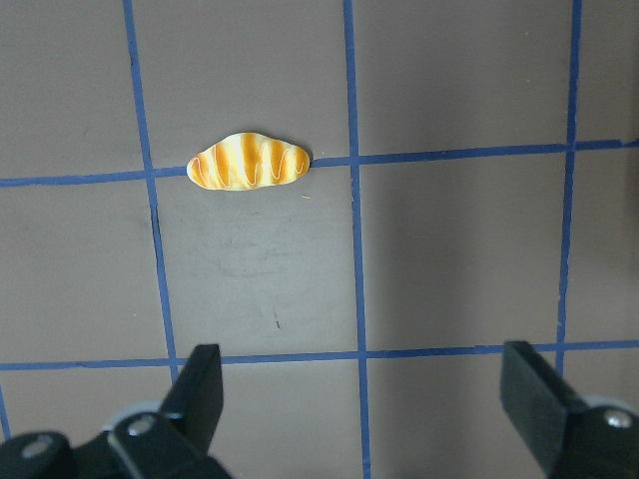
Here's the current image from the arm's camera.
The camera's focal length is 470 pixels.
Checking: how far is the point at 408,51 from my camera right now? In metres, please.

0.502 m

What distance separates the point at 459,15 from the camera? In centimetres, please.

49.2 cm

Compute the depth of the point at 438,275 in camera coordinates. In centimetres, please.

55.3 cm

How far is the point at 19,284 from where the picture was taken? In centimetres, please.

57.9 cm

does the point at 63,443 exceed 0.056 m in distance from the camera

Yes

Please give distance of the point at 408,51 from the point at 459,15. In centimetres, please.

6.3 cm

